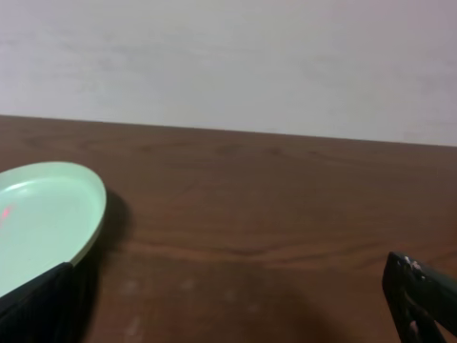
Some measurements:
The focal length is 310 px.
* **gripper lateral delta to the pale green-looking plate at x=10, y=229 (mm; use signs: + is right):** -222
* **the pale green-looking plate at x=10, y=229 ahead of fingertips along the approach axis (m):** 0.192
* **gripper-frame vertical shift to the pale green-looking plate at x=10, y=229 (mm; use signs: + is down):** 118
